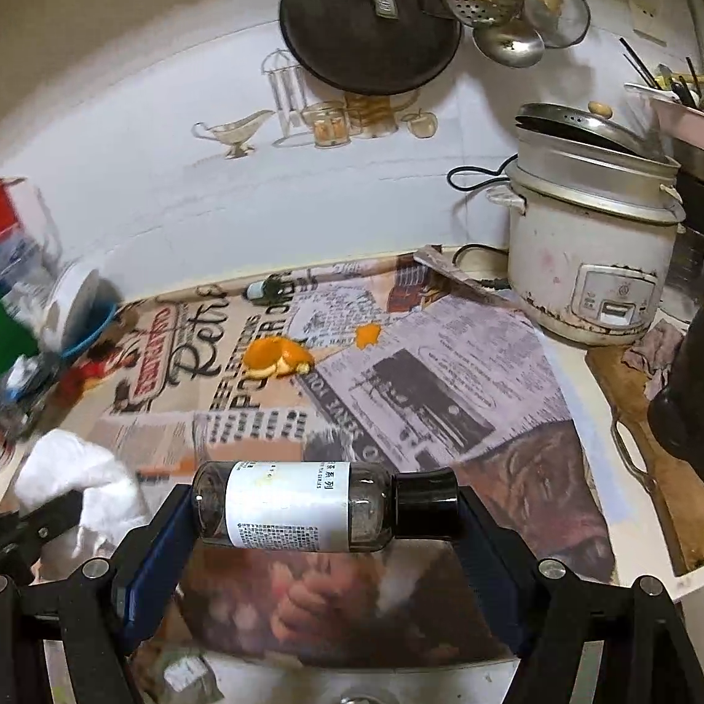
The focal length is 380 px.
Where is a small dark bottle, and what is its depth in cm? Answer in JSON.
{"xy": [246, 503], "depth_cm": 10.0}
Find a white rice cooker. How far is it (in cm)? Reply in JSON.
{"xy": [595, 214], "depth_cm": 28.5}
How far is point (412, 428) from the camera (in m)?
0.386
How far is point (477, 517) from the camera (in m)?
0.091
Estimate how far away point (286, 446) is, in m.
0.403
